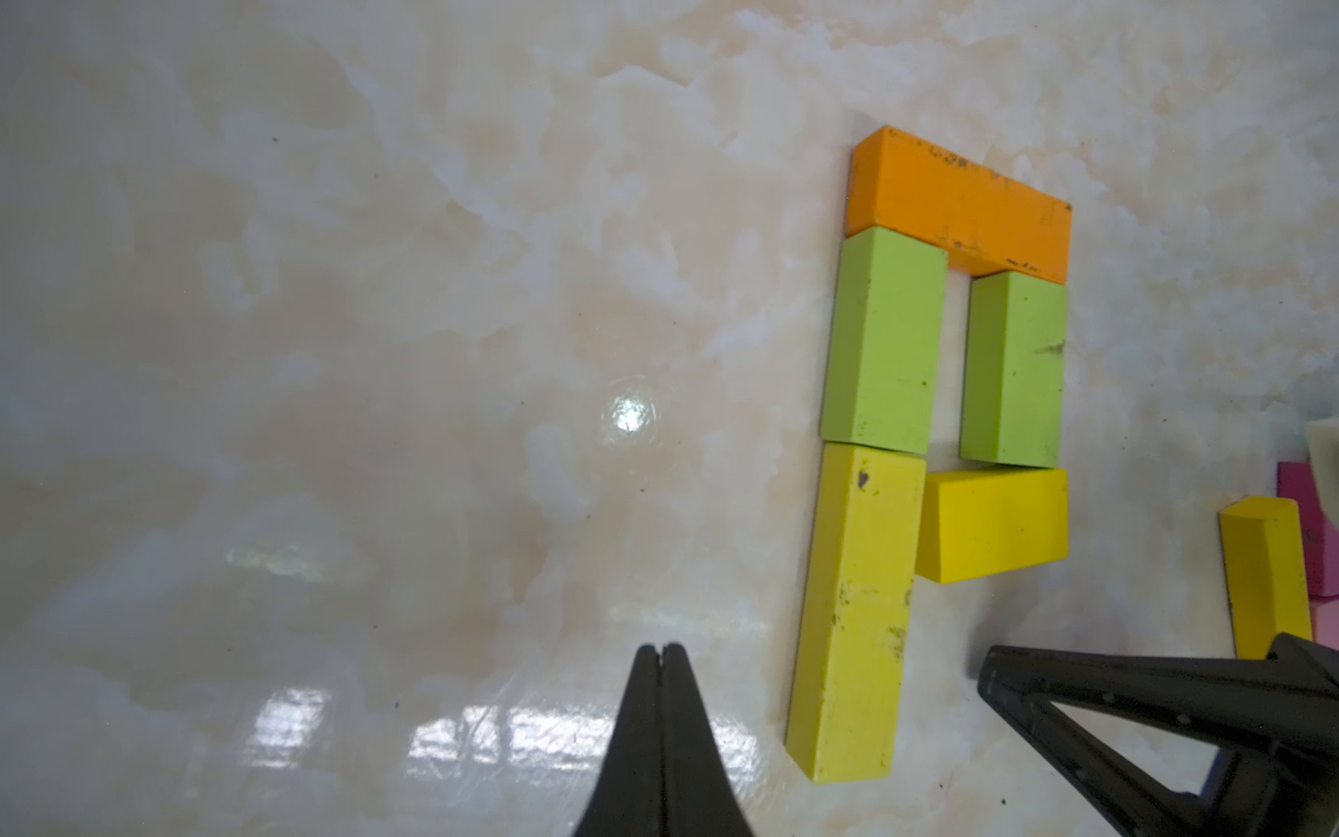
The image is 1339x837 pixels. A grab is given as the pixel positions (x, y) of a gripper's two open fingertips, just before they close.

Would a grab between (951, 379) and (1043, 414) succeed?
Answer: Yes

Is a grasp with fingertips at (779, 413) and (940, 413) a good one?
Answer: Yes

